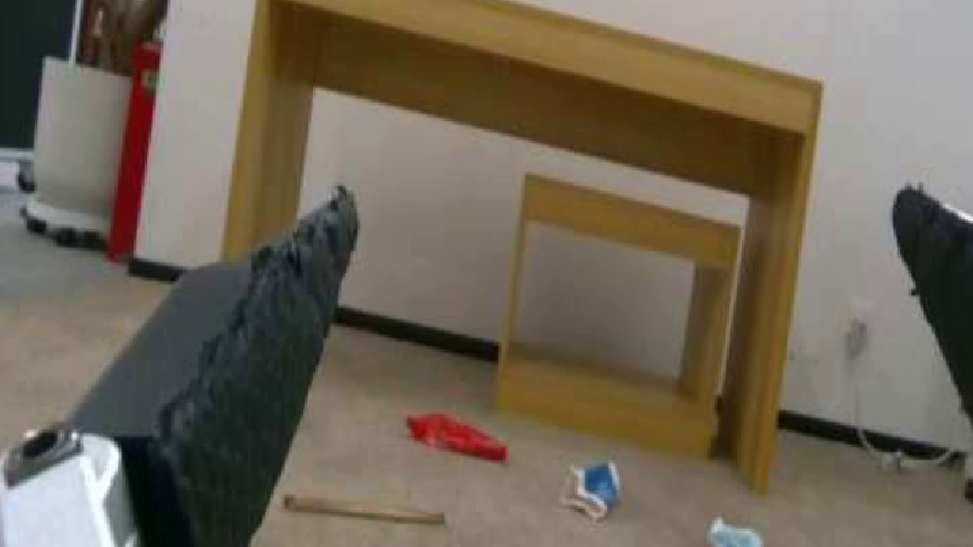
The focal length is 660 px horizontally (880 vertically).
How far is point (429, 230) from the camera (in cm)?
215.5
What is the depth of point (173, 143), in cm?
209.2
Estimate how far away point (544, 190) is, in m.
1.693
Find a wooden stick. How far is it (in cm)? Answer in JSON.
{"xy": [310, 505], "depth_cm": 103.6}
